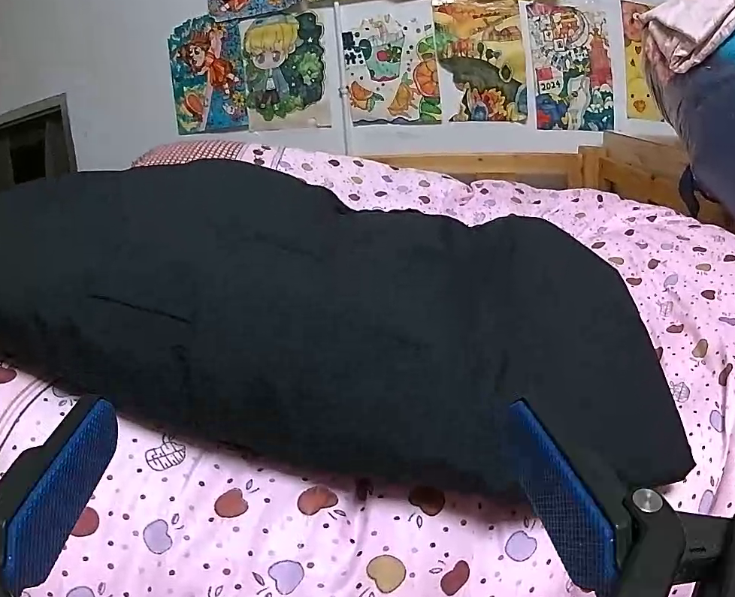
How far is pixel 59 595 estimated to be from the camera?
0.166 metres

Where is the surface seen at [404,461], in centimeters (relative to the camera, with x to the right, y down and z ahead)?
(1.8, 7.3, 20.2)

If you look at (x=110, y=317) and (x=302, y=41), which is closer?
(x=110, y=317)

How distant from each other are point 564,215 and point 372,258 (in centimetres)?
50.3

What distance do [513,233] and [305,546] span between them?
0.803 feet

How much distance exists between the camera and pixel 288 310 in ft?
0.717

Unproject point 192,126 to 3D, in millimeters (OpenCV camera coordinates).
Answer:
(-530, -530, 1304)

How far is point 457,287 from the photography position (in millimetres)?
259

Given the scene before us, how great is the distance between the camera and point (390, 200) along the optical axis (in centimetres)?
71.2

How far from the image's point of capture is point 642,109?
1.144 meters

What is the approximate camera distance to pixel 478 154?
1.200 metres

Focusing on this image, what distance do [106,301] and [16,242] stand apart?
3.99 inches

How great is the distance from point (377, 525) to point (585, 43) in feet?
4.461

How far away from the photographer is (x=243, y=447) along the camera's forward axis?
0.799 feet

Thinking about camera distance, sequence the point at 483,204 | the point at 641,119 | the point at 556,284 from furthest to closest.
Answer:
the point at 641,119 > the point at 483,204 > the point at 556,284

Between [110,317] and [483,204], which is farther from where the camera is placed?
[483,204]

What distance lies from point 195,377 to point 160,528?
0.081 m

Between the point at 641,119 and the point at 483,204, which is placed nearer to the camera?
the point at 483,204

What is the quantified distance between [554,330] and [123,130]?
152.7 cm

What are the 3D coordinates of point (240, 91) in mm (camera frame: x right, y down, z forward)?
(-364, -608, 1248)

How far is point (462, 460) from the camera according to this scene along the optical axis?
20.2 centimetres

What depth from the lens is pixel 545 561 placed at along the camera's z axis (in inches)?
8.20

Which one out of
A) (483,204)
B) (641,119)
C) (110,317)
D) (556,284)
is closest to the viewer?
(110,317)
